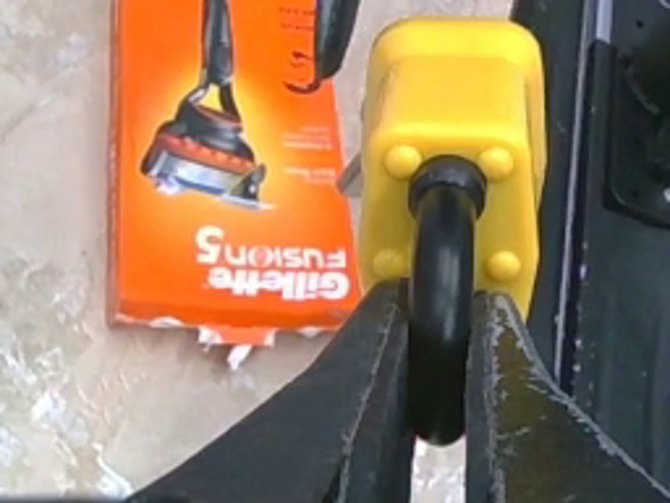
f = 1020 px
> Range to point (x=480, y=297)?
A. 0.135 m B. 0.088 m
A.
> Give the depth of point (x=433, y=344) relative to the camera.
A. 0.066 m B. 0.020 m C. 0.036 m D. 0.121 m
D.
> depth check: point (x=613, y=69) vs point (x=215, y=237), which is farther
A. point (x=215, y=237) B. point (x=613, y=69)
B.
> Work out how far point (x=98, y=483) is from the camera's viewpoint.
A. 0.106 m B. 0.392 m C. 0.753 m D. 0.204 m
B.
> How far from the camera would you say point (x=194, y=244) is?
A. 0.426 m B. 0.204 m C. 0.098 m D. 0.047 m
A.
